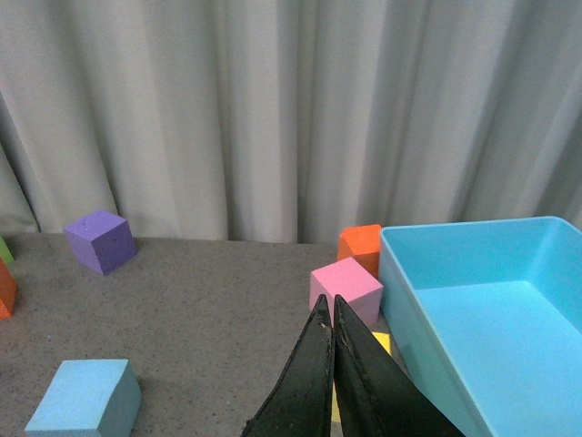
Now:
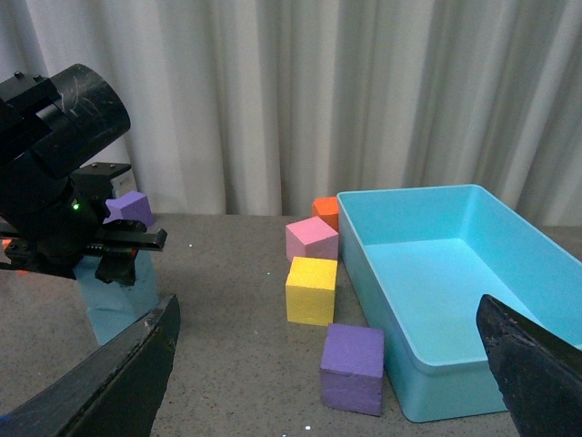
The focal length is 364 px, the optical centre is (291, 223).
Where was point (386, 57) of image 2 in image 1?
[442, 46]
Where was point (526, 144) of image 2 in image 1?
out of view
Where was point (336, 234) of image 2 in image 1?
[379, 286]
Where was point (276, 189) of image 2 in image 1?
[292, 211]
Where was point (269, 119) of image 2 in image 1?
[287, 125]
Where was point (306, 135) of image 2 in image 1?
[331, 144]
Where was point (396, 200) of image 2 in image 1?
[453, 236]
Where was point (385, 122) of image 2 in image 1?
[433, 130]
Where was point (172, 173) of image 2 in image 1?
[160, 190]
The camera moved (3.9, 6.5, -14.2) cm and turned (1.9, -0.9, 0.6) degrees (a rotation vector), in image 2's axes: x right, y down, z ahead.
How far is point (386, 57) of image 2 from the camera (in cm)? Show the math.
In image 1: (442, 46)
Lens distortion: small
With the camera's turn undone = (442, 46) rotated by (-1.9, 0.9, -0.6) degrees = (445, 58)
Disparity in x = 445 - 386 = 59 px
Pixels from centre = 445 - 291 = 154 px
Depth = (focal length * move right - pixels from centre * move ahead) / disparity = (364 * 3.9 - 154 * (-14.2)) / 59 = (1419.6 - (-2186.8)) / 59 = 3606.4 / 59 = 61.1 cm
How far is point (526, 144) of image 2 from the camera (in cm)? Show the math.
In image 1: out of view, so can't triangulate
Estimated depth ≈ 63.3 cm
